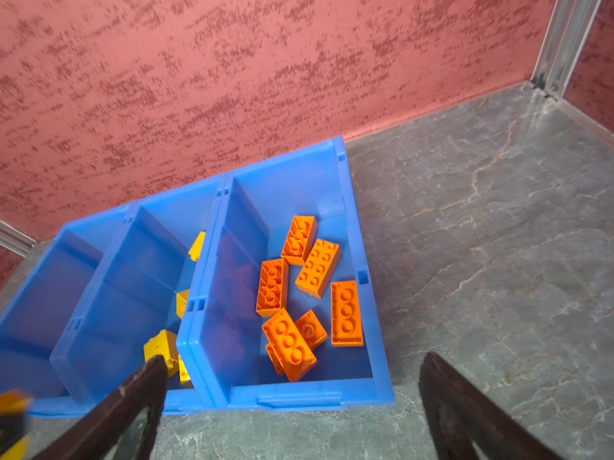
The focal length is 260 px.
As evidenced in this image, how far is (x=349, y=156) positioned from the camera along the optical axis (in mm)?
448

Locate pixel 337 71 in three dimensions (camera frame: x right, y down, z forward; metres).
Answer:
(0.047, -0.238, 0.412)

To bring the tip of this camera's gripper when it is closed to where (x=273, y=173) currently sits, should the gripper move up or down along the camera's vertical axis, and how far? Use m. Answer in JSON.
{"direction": "up", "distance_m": 0.115}

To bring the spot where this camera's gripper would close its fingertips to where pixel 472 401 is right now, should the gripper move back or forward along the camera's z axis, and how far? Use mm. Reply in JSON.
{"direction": "back", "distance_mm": 22}

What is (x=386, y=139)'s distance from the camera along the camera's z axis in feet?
1.454

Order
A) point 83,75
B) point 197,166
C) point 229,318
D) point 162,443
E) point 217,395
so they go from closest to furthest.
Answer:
point 217,395 < point 229,318 < point 162,443 < point 83,75 < point 197,166

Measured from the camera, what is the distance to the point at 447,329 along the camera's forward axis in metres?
0.263

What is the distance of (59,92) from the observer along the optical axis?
0.394 meters

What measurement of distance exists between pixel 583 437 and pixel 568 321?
0.081 m

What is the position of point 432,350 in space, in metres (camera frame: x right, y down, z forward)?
(0.118, 0.107, 0.257)

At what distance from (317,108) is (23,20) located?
1.423 ft

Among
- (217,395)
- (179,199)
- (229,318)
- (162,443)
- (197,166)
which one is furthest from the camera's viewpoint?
(197,166)

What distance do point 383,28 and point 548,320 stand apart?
1.270ft

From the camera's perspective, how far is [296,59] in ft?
1.294

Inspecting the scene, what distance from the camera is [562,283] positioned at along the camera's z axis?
0.846ft

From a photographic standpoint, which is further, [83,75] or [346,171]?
[83,75]

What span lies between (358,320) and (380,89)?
0.359 metres

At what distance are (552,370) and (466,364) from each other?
0.195ft

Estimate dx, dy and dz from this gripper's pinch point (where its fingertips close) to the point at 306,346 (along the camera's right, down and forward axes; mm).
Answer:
(6, 61, 167)

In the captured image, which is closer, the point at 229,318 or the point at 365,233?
the point at 229,318

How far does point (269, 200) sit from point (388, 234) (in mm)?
164

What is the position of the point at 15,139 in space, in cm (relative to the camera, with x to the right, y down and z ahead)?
(-55.1, -16.0, 44.7)

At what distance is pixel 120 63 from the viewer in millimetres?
372

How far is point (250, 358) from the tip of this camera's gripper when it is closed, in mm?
205

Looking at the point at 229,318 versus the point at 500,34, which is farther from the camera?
the point at 500,34

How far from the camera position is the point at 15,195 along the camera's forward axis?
0.546m

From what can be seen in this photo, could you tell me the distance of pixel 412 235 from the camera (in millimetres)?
331
